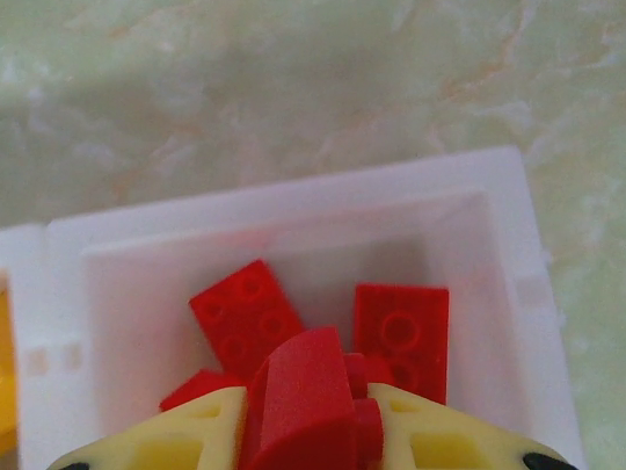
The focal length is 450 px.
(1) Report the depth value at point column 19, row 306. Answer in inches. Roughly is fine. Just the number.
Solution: 4
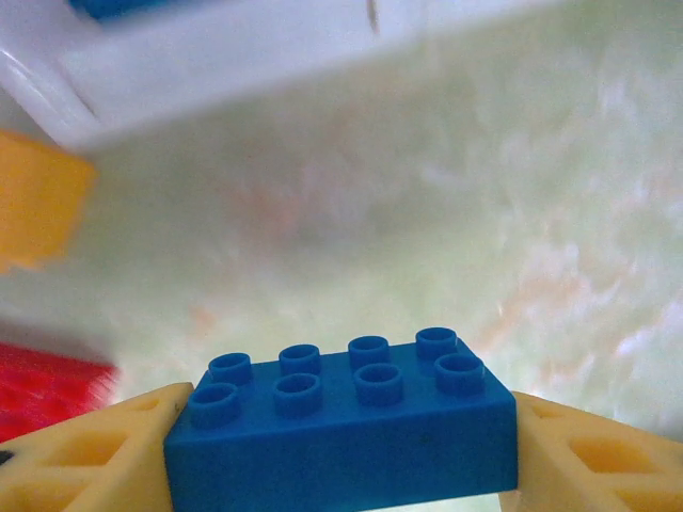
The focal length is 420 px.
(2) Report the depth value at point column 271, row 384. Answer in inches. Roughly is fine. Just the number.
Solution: 4
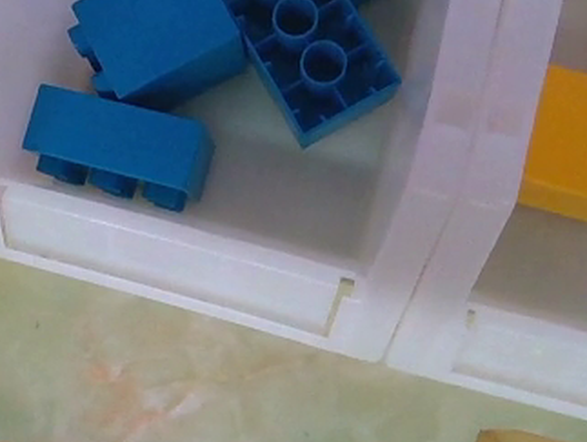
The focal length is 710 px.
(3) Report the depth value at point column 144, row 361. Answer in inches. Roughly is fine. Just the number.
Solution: 9
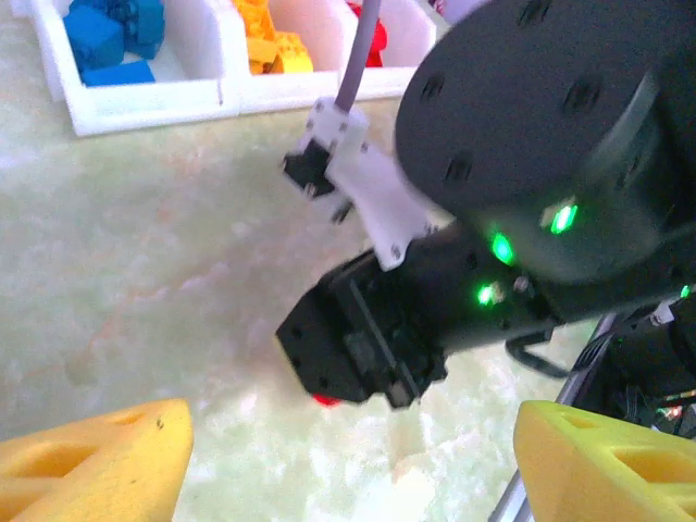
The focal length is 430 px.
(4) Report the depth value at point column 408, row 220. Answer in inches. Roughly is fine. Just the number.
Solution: 8
